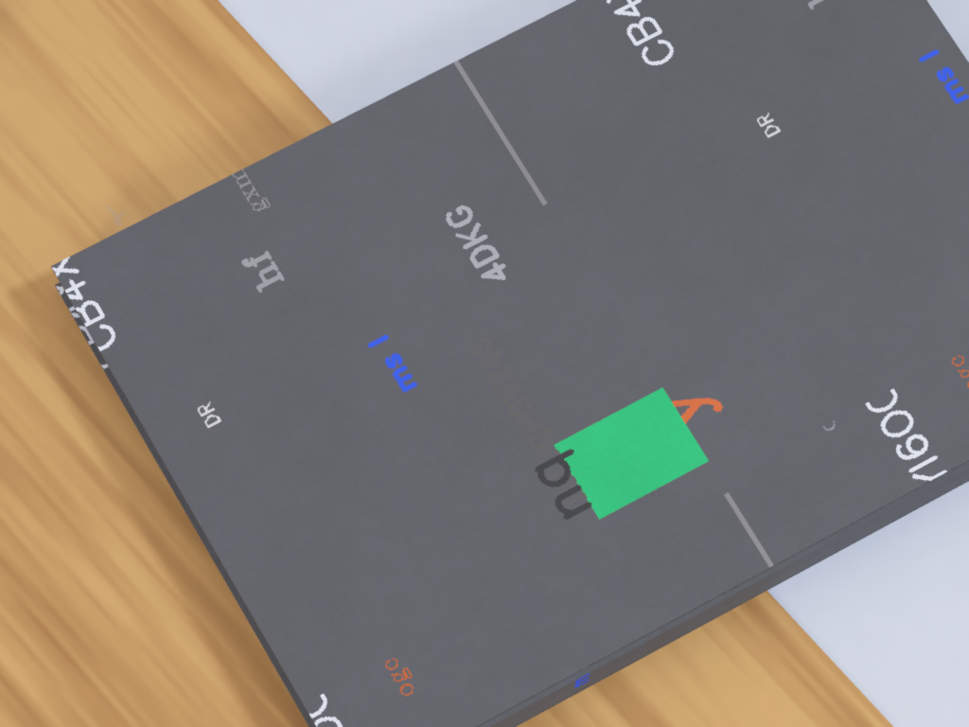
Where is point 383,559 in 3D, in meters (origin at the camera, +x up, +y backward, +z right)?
(-0.036, -0.801, -0.019)

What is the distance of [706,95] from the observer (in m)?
0.838

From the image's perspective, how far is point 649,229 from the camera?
827 millimetres

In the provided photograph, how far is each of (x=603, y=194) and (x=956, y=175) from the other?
0.222ft

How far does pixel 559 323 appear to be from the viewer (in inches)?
32.26

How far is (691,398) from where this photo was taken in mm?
814

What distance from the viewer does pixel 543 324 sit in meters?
0.819

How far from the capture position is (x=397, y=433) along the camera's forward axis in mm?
811

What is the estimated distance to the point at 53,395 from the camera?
2.702 ft

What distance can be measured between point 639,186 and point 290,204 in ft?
0.219

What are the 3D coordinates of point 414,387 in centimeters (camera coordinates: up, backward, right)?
(-0.5, -81.4, -1.3)

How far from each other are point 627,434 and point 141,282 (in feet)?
0.317

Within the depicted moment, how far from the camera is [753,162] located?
832mm

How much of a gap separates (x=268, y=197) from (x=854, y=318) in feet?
0.374

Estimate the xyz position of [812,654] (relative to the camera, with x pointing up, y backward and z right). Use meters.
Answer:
(-0.054, -0.806, 0.061)

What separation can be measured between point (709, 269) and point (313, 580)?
0.097m

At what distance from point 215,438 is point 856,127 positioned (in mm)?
138

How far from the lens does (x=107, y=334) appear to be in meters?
0.817
